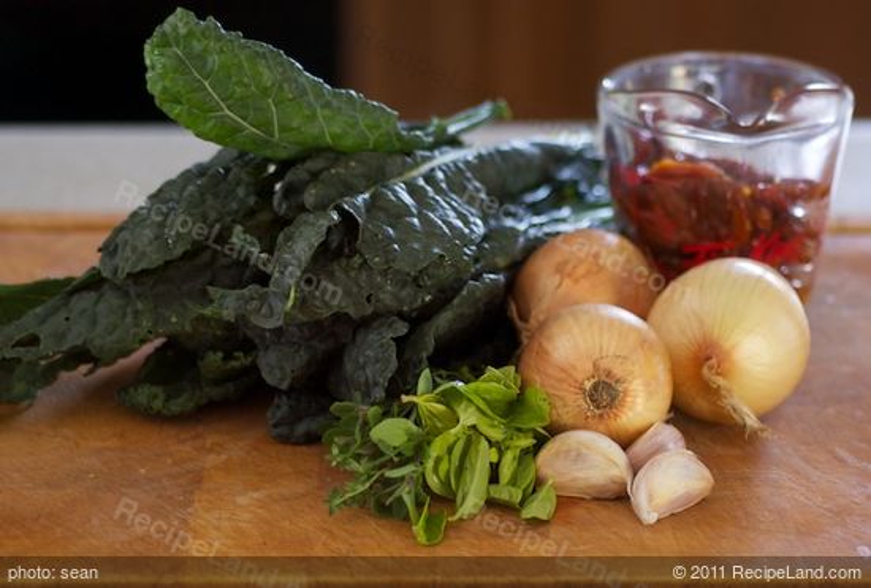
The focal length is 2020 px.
> Check the length of the garlic clove near (585, 465). Write numbers in words.
Thirty-five millimetres.
> width of the garlic clove near (585, 465)? Write numbers in words.
Twenty-four millimetres.
> Planning a pinch grasp: is the yellow onion near (732, 339) narrower than the 50 millimetres finger gap? Reply YES or NO.
NO.
> Judging by the image, how wide do you think the clear glass container near (726, 157) is? Write numbers in words.
One hundred two millimetres.
> Please compute the straight-line distance between the kale leaf near (276, 97) and the garlic clove near (585, 465). Write numbers in words.
One hundred eighty-seven millimetres.
> depth from camera for the kale leaf near (276, 97)
Write numbers in words.
Seven hundred eighty-five millimetres.
> How far is the yellow onion near (732, 339) from where the picture was taken? Write numbers in words.
Seven hundred seventy-six millimetres.
